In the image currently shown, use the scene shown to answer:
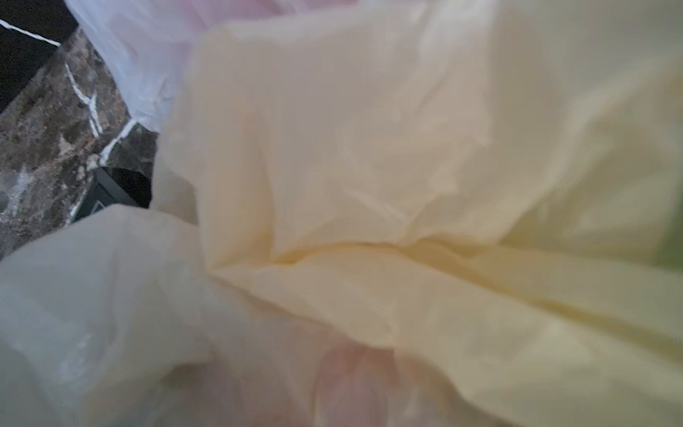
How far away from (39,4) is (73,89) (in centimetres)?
7.8

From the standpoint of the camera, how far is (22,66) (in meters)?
0.223

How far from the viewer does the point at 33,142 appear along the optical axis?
0.204m

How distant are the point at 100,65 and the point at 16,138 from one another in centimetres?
10.9

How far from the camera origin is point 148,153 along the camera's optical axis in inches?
6.82

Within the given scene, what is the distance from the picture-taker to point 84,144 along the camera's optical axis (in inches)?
7.44

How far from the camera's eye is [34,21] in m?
0.203

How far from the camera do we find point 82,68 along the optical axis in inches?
7.51

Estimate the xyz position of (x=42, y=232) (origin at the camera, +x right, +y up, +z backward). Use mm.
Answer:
(-239, -14, -199)

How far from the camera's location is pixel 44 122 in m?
0.201

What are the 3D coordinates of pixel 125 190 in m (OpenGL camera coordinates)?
(-0.123, 0.012, -0.145)

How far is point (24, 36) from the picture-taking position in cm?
20.7

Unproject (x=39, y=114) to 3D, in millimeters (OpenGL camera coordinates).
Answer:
(-251, 77, -202)

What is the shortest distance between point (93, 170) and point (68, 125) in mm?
46

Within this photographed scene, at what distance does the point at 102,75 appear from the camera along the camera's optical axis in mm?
185

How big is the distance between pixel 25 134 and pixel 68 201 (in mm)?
80
